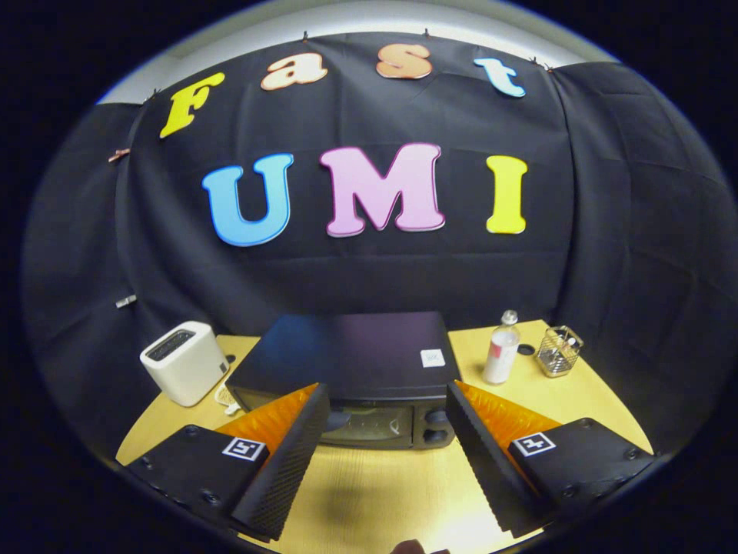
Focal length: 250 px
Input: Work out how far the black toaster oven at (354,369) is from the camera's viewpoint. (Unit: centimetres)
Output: Close to 30.6 cm.
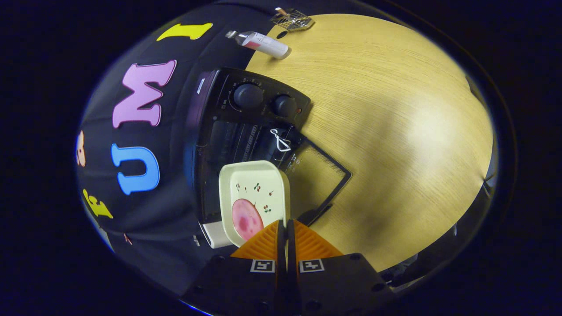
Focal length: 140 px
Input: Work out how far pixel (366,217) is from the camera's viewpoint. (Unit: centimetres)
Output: Close to 19.6 cm.
